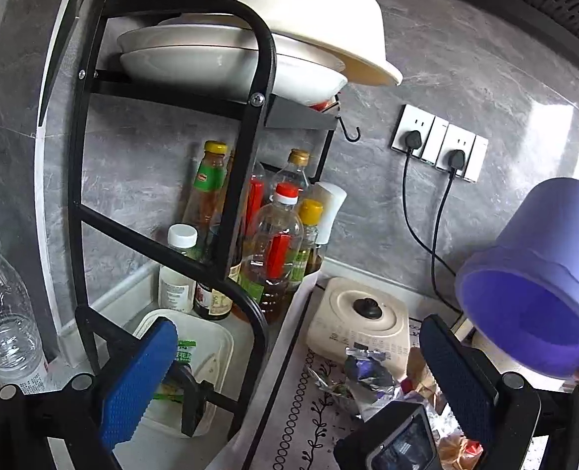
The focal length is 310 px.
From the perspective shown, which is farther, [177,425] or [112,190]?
[112,190]

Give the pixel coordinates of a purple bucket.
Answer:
(554,277)

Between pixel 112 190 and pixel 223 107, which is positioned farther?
pixel 112 190

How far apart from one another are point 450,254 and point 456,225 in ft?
0.21

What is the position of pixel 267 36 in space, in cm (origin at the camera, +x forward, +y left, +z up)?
(14.1, 1.3, 10.8)

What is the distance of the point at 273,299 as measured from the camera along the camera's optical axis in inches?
17.97

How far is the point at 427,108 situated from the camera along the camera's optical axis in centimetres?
48.2

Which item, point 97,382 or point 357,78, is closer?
point 97,382

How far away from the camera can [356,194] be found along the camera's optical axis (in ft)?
1.87

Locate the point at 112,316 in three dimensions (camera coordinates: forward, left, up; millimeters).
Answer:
(344, 234, -108)

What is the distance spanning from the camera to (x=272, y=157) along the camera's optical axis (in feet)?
1.90

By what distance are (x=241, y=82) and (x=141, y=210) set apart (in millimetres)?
266

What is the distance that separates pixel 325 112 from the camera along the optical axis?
349mm

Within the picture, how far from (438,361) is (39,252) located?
31.6 centimetres

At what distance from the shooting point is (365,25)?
18.6 cm

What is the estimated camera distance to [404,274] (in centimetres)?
59.8

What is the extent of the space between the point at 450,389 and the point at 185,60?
0.21 meters

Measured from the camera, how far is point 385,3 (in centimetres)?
42.8
